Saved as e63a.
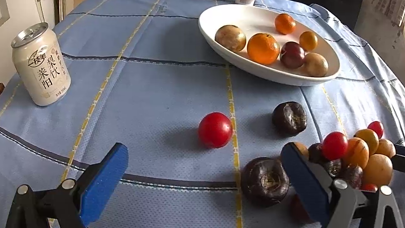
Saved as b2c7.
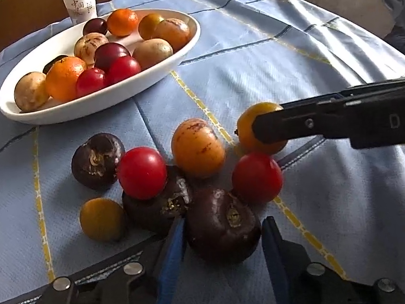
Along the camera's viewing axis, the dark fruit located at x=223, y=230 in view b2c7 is 110 millimeters out.
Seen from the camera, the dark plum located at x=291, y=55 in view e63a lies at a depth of 247 millimeters.
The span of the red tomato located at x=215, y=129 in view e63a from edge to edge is 31 millimeters.
